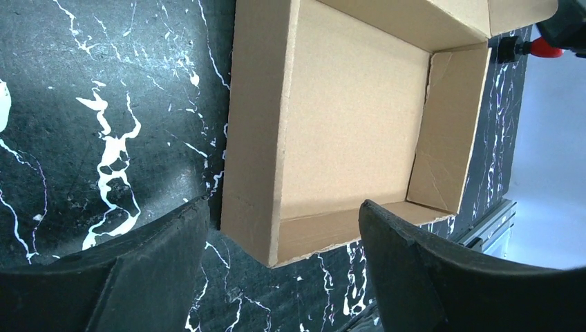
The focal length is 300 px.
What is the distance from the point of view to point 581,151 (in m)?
0.565

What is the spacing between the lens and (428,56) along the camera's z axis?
345 millimetres

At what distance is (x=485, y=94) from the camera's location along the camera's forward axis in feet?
1.551

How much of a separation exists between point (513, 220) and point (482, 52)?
56.2cm

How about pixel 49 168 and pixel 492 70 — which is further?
pixel 492 70

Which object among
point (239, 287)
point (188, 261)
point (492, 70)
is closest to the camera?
point (188, 261)

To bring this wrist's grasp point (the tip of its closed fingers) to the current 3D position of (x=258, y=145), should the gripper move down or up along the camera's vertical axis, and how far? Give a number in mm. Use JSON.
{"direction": "up", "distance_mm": 31}

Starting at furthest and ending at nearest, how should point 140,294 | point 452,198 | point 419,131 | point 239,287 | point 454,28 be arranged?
point 419,131 > point 452,198 > point 454,28 > point 239,287 > point 140,294

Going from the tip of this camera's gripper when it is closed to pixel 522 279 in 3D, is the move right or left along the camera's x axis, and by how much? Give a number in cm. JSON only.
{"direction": "right", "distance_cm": 3.9}

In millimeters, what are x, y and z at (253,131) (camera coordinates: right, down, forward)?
(-20, -22, 177)

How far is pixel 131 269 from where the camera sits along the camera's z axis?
0.077 meters

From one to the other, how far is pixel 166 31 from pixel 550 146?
0.735 m

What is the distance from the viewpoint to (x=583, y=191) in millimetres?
583

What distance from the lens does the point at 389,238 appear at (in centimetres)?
10.6

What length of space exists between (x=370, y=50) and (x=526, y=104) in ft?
1.690

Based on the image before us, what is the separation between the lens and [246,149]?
0.605 feet

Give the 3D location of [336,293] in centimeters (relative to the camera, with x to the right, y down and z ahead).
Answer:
(5.3, 13.5, 32.2)

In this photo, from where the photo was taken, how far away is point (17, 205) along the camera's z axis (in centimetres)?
14.4

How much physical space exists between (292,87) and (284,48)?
3.21 inches

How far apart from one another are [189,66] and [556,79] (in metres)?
0.693

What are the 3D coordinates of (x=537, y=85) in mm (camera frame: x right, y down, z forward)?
(490, -164, 579)

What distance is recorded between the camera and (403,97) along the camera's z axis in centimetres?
32.8

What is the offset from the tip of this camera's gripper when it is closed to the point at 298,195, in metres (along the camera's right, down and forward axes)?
(0.011, 0.005, 0.108)

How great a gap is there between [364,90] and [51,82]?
238 millimetres

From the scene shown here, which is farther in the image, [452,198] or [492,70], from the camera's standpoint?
[492,70]

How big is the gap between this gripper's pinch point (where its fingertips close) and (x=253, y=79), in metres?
0.077

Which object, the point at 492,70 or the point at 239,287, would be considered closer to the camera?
the point at 239,287
